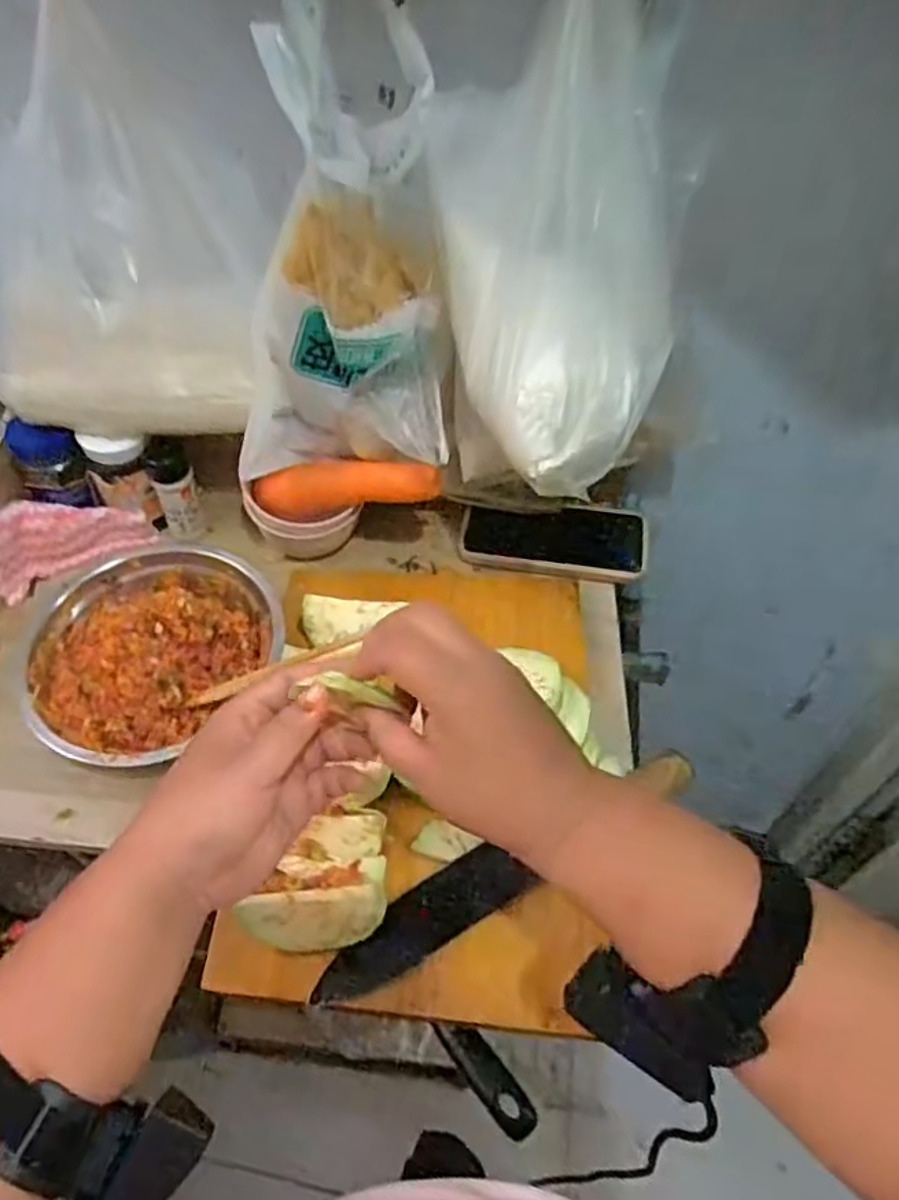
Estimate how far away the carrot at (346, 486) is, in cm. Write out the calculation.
Opposite edges: (254, 501), (438, 469)
Actual span ~ 16.3 cm
Apparent span = sqrt((438 - 254)**2 + (501 - 469)**2) = 187 px
Focal length ~ 770 px
Depth = focal length * actual span / apparent span = 770 * 16.3 / 187 = 67.1 cm
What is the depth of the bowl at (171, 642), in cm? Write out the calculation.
Opposite edges: (28, 653), (283, 653)
Actual span ~ 21.3 cm
Apparent span = 283 - 28 = 255 px
Depth = focal length * actual span / apparent span = 770 * 21.3 / 255 = 64.3 cm
